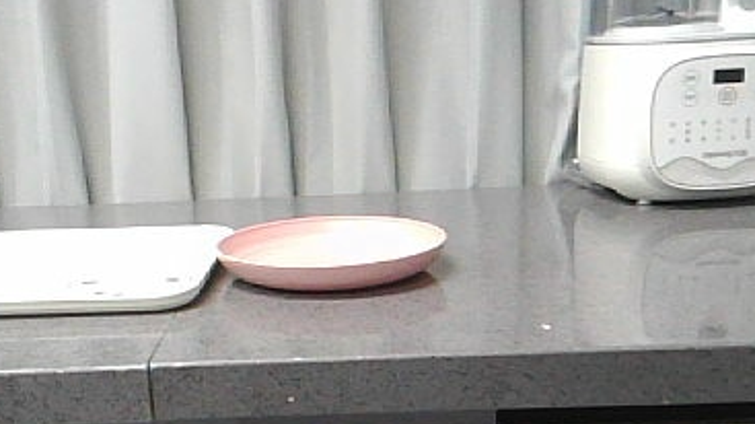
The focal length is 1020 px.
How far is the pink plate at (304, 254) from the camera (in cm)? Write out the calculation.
Real span ~ 19.4 cm
Opposite edges: (219, 254), (437, 254)
Span in pixels = 437 - 219 = 218 px
Distance from the camera = focal length * real span / span in pixels = 1020 * 19.4 / 218 = 90.8 cm
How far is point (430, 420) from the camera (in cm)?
68.1
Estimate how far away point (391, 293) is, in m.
0.81
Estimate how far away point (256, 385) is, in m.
0.67
